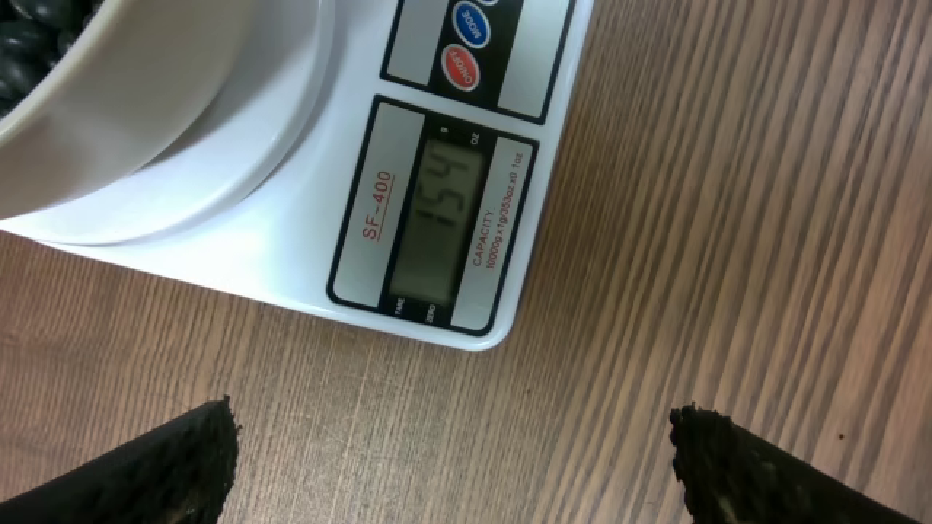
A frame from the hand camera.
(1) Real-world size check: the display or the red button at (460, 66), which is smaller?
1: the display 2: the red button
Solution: 2
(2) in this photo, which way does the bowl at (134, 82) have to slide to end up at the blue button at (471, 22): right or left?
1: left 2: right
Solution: 2
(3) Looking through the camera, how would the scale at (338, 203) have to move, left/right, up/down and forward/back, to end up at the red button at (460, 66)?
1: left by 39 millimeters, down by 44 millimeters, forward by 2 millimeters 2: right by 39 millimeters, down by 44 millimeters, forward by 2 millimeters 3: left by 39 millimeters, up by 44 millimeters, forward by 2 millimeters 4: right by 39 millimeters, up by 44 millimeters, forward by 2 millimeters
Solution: 4
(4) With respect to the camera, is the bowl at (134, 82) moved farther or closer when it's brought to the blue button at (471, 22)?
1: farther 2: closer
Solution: 1
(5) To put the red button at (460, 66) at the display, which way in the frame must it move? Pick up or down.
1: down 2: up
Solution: 1
